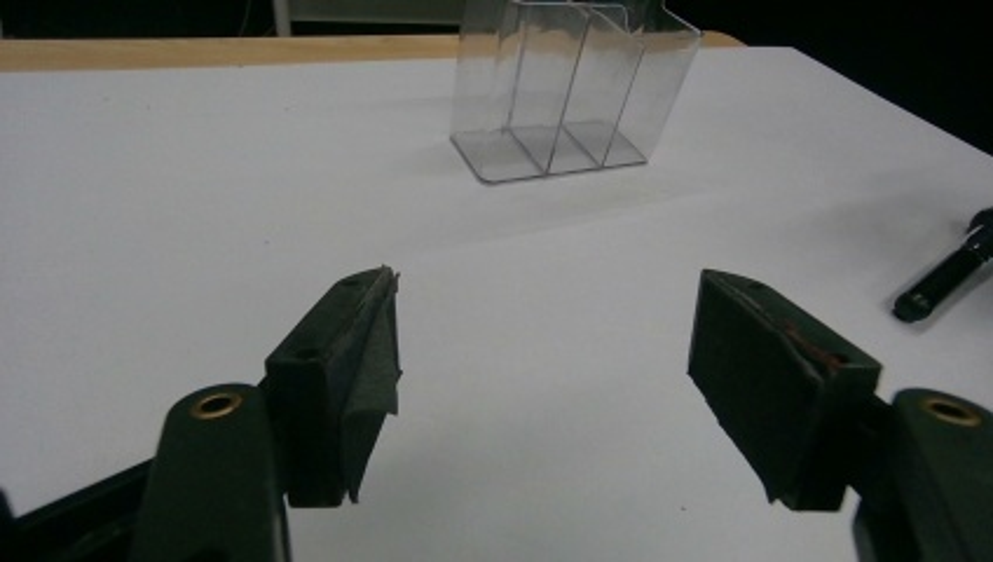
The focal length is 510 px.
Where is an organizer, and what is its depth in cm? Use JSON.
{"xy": [570, 71], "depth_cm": 26.4}
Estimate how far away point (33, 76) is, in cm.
30.2
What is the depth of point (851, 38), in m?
0.839
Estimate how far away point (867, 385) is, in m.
0.069
